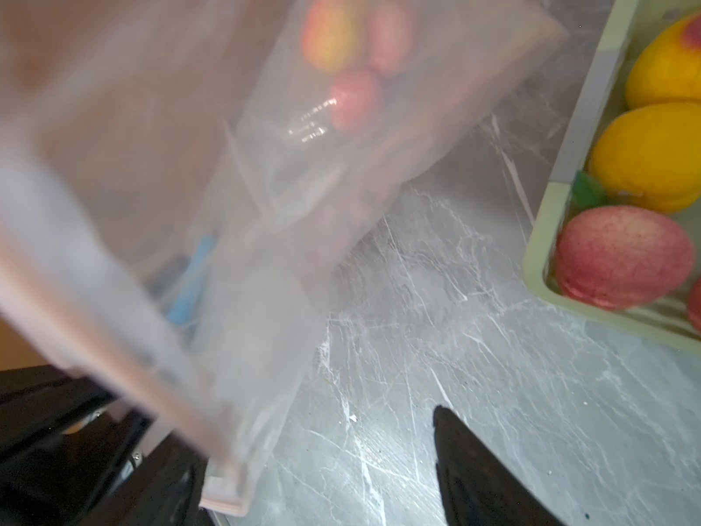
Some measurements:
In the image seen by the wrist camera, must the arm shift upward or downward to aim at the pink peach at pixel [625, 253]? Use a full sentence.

Judging by the wrist camera, the tool tip reaches alignment with the pink peach at pixel [625, 253] by moving up.

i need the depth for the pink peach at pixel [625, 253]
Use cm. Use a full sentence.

From the viewpoint of this photo, the pink peach at pixel [625, 253] is 16.7 cm away.

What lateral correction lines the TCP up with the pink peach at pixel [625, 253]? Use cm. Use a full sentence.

Lining my fingers up with the pink peach at pixel [625, 253] takes a sideways move of 17.2 cm to the right.

